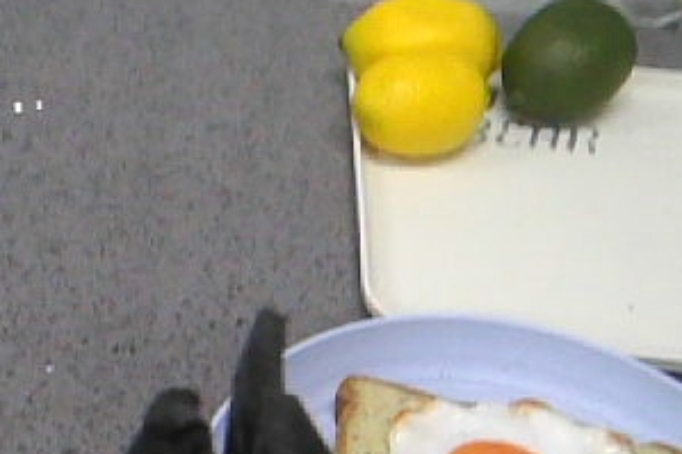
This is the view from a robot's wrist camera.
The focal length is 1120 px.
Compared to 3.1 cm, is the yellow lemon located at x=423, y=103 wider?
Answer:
yes
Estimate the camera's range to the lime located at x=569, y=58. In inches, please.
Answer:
24.0 in
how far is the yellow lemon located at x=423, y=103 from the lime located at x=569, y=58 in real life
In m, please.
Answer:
0.097 m
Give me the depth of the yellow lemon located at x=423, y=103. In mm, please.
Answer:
573 mm
